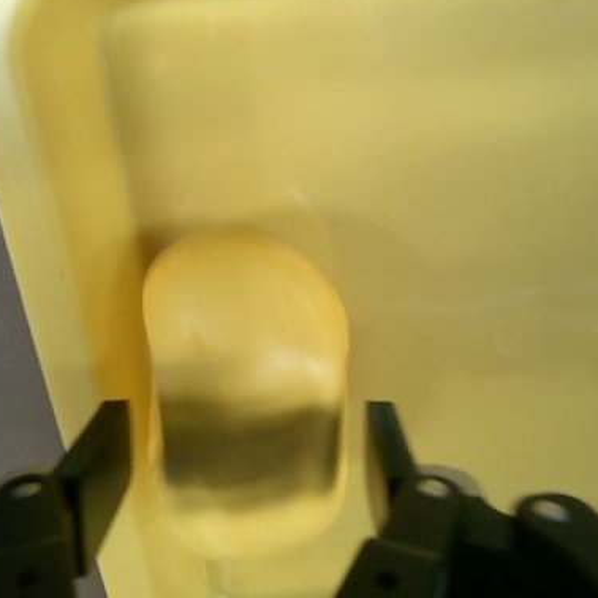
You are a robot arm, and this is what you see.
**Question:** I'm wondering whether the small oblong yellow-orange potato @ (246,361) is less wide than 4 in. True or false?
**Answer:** true

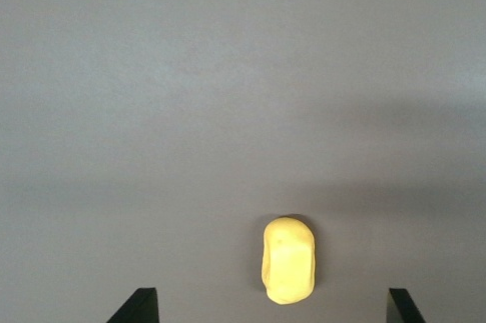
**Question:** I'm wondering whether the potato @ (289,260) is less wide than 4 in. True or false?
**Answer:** true

